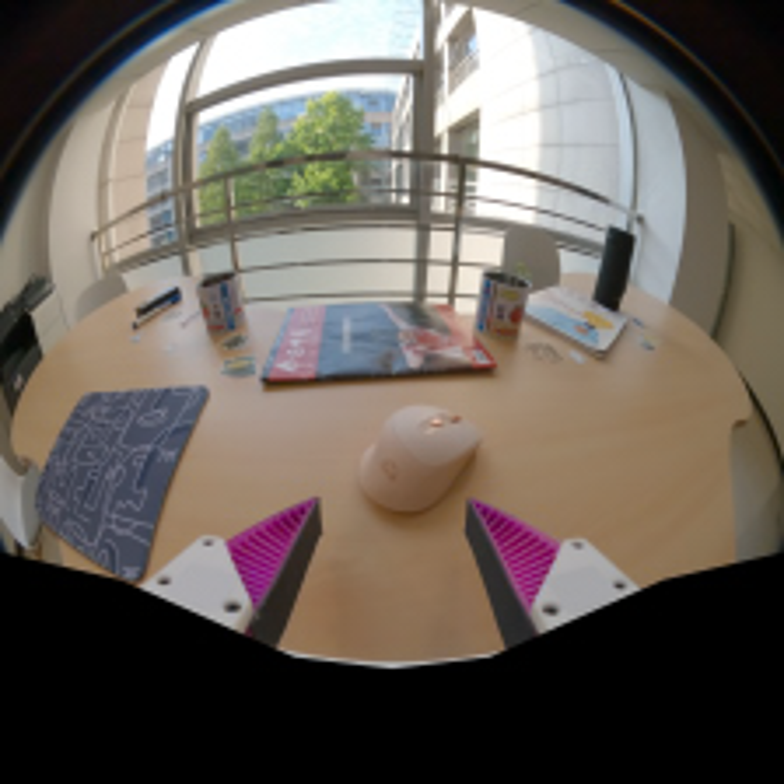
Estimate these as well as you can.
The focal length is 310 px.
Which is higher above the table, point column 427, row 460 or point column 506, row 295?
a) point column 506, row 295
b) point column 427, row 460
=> a
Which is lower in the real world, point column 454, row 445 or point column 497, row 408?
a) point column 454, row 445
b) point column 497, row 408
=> b
